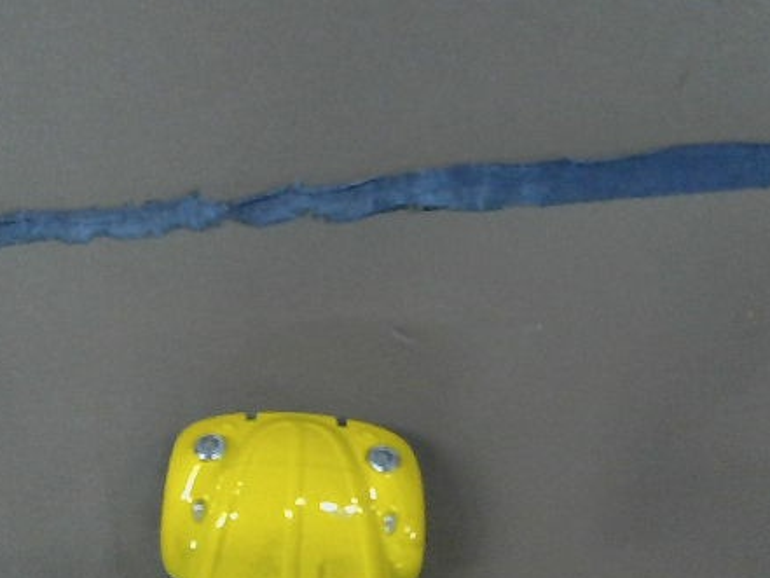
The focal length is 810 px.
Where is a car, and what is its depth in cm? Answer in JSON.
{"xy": [292, 509], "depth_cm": 13.8}
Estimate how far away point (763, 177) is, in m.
0.161
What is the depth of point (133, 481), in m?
0.168
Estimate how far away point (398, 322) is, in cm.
16.5
